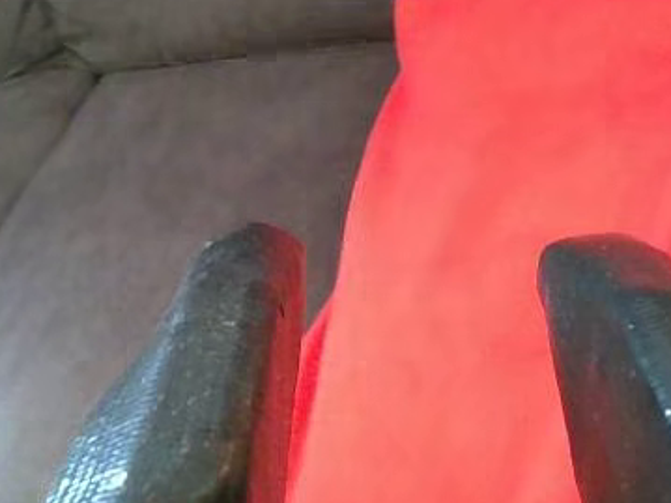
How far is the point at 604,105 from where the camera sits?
28.3 centimetres

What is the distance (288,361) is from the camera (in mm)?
82

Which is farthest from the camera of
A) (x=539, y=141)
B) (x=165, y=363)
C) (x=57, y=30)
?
(x=57, y=30)

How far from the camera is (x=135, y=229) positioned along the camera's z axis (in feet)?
1.439

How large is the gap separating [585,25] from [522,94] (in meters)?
0.039

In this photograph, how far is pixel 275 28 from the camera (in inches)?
20.32

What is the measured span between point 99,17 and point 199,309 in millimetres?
540

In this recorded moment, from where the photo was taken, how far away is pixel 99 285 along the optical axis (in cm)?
41.9

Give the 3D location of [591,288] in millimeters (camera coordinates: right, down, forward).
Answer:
(28, 4, 82)

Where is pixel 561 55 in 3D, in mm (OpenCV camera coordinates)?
(93, -80, 304)

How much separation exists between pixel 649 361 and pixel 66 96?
22.38 inches

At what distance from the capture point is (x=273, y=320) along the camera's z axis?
0.074m

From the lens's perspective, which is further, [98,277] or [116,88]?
[116,88]

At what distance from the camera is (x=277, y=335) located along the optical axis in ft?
0.240

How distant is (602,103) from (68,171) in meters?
0.349

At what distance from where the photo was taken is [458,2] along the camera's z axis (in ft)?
1.150

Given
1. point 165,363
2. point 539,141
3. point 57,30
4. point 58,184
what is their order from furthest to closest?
1. point 57,30
2. point 58,184
3. point 539,141
4. point 165,363

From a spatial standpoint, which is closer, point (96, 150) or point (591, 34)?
point (591, 34)

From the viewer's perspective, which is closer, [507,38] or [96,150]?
[507,38]

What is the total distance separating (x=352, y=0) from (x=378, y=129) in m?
0.161

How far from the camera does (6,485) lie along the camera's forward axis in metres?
0.363

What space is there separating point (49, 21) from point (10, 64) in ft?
0.160

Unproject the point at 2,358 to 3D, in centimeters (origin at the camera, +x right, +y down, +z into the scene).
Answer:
(-17.5, 5.6, 41.1)
